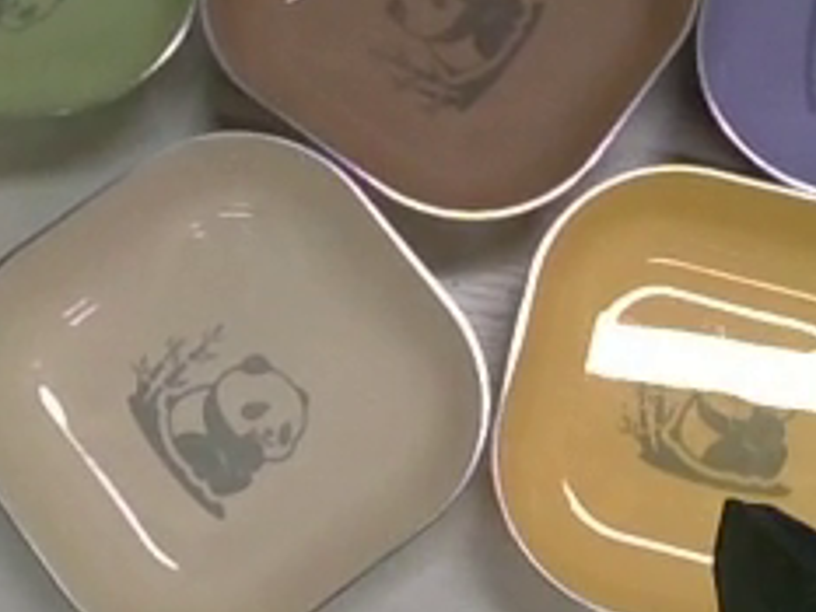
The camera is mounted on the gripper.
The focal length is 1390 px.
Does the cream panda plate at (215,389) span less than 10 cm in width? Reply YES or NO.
NO
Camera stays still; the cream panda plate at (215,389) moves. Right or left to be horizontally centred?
Right
